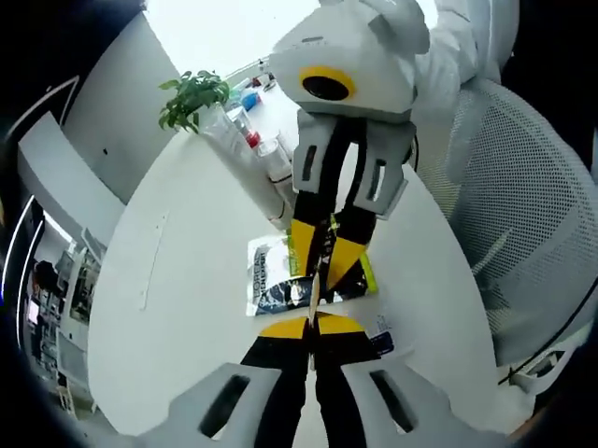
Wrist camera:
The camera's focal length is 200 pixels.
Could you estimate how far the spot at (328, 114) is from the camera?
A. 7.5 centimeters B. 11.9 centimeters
B

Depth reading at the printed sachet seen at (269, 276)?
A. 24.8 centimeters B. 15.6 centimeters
A

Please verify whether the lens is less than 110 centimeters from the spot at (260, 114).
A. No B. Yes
B

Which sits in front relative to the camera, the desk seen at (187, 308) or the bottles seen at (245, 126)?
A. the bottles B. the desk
A

